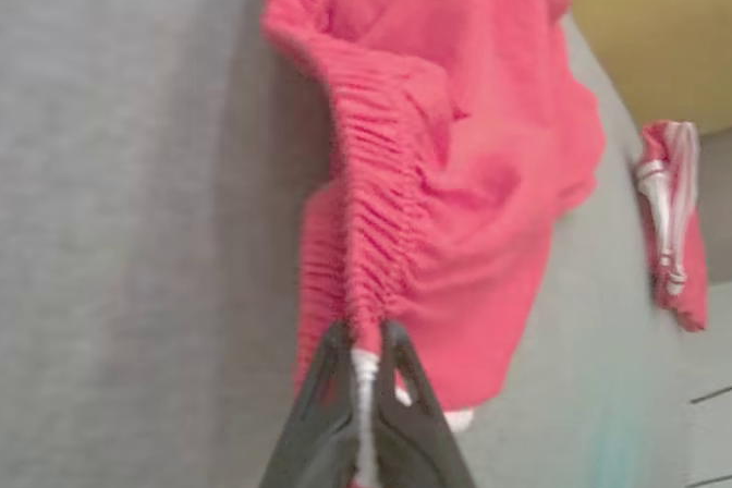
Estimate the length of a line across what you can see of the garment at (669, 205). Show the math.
True size ~ 20.3 cm
Endpoints: (664, 120), (677, 319)
Apparent size = sqrt((677 - 664)**2 + (319 - 120)**2) = 199 px
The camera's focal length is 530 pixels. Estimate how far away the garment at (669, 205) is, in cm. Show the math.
Distance = focal length * true size / apparent size = 530 * 20.3 / 199 = 54.1 cm
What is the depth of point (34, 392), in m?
0.113
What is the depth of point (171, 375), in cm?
13.5
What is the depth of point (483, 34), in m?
0.156
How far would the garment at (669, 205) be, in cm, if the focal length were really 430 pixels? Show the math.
Distance = focal length * true size / apparent size = 430 * 20.3 / 199 = 43.9 cm
